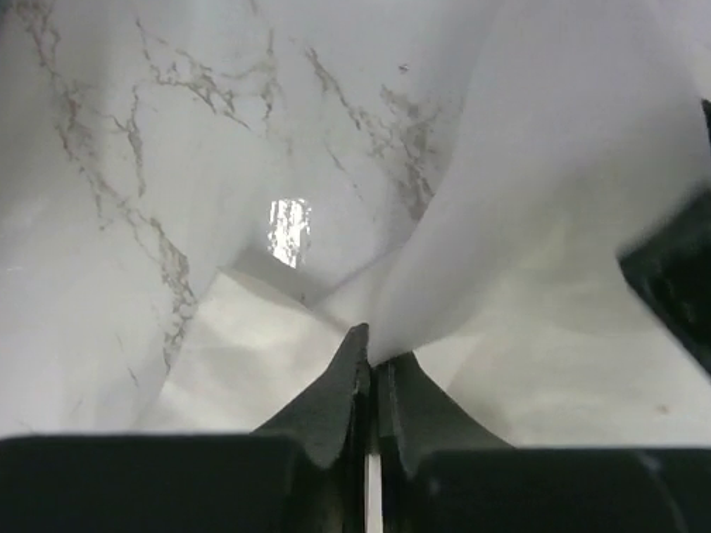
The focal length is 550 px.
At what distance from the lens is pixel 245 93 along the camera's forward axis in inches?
7.59

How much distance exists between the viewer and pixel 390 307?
0.201 meters

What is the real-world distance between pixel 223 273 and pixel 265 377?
40 millimetres

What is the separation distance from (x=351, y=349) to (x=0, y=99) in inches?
6.52

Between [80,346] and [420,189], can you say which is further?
[80,346]

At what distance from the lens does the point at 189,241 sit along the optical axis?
0.671 feet

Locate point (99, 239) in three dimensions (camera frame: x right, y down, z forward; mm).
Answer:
(-94, -10, 207)

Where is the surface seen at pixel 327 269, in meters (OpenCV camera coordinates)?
(-0.010, 0.001, 0.203)

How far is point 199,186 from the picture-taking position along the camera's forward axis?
0.200 m

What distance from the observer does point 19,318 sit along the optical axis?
21.5 cm

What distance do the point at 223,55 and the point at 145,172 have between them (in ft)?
0.163

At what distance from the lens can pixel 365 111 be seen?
19.1 cm

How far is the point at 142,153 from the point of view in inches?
7.85

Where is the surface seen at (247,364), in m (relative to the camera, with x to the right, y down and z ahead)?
(-0.038, 0.035, 0.197)

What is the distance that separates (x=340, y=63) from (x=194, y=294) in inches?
3.88

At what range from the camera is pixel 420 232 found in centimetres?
19.7

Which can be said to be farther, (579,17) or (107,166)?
(107,166)

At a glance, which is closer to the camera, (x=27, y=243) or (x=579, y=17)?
(x=579, y=17)

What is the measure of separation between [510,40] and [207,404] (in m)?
0.167

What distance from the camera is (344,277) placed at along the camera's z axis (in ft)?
0.667
